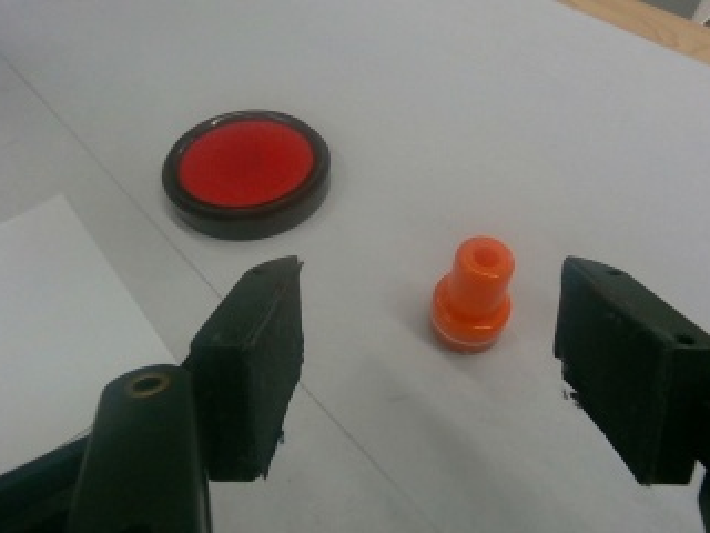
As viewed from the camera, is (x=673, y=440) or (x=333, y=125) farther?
(x=333, y=125)

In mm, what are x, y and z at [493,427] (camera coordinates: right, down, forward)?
(43, 50, 147)

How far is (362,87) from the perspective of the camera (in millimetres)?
259

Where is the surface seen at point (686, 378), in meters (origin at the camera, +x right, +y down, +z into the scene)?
(0.048, 0.016, 0.066)

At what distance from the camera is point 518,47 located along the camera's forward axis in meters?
0.283

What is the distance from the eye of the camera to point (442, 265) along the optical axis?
0.608ft

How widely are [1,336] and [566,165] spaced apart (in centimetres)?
23.5

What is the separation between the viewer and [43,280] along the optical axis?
18.5 cm

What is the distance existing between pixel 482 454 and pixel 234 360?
0.331 ft

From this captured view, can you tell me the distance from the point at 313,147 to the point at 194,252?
6.6 centimetres

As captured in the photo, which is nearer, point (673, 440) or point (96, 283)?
point (673, 440)

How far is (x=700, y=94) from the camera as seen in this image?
253mm

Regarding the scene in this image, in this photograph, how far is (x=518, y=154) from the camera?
225 mm

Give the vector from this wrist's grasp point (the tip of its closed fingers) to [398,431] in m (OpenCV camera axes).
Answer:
(-0.003, 0.044, 0.036)

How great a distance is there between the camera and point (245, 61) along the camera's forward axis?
10.88 inches

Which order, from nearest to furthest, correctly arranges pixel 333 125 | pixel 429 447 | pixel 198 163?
pixel 429 447 < pixel 198 163 < pixel 333 125

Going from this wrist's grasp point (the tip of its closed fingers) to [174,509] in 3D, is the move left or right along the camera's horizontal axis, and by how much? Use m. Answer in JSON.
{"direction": "left", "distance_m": 0.035}

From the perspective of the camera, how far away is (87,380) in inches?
6.34

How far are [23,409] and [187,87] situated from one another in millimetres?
175

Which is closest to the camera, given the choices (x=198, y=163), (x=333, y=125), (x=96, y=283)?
(x=96, y=283)

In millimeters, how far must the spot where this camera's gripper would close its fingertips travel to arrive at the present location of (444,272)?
74

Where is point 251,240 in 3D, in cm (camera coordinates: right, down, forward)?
(-4.1, -1.0, 19.5)

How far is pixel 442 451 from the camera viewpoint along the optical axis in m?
0.143

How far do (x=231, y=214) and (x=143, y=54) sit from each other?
0.518 feet

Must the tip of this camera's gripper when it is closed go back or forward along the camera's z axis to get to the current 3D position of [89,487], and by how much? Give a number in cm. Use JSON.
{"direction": "back", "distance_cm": 5.9}

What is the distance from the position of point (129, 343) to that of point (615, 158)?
0.221 meters

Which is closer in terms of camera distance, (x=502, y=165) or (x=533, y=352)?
(x=533, y=352)
